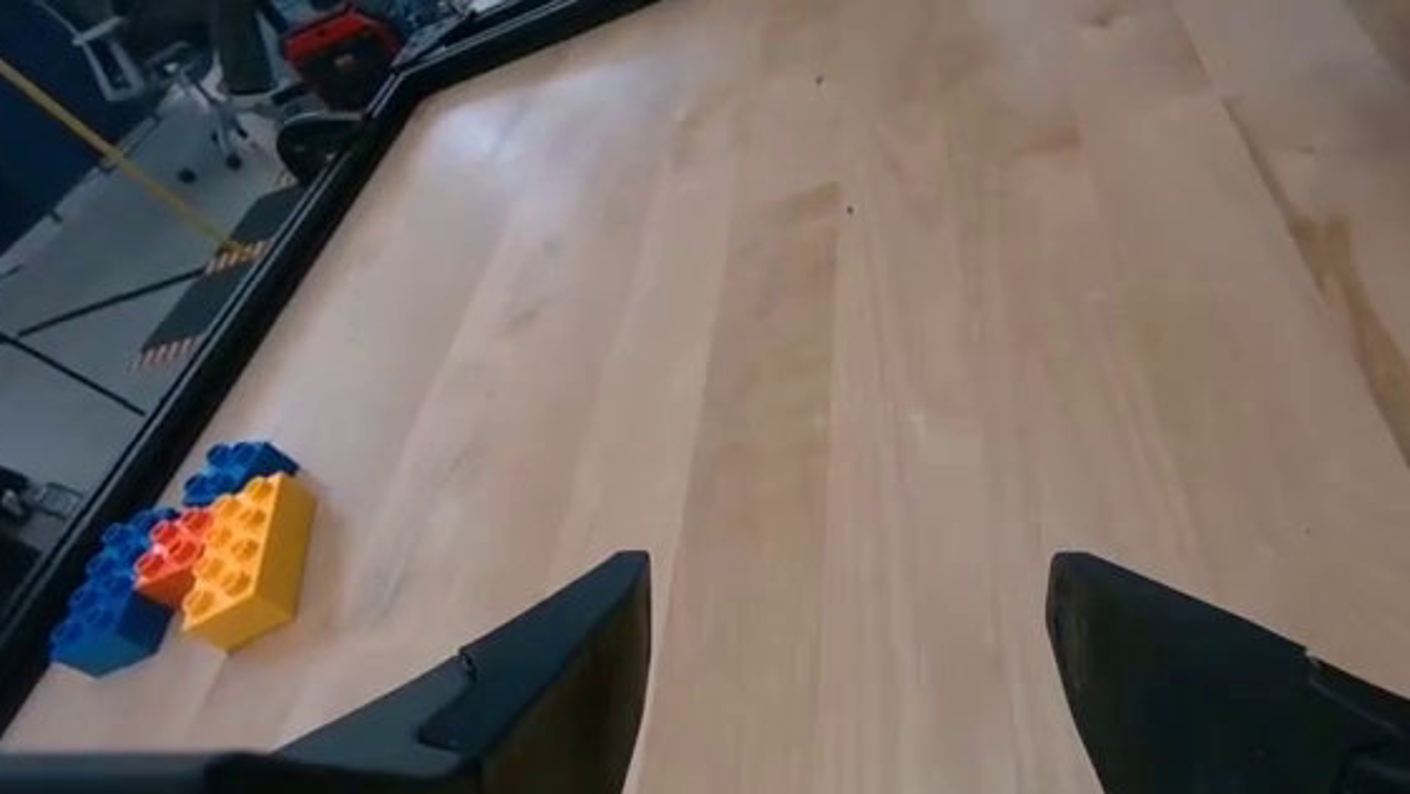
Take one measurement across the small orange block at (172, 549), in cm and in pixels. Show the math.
Actual size ~ 3.6 cm
Opposite edges: (156, 602), (184, 513)
Size in pixels = sqrt((184 - 156)**2 + (602 - 513)**2) = 93 px
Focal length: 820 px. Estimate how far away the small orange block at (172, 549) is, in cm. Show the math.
Depth = focal length * actual size / size in pixels = 820 * 3.6 / 93 = 31.7 cm
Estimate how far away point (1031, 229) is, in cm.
27.6
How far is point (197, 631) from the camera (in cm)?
29.0
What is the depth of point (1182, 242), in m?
0.248
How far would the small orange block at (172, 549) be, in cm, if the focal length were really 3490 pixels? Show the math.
Depth = focal length * actual size / size in pixels = 3490 * 3.6 / 93 = 135.1 cm
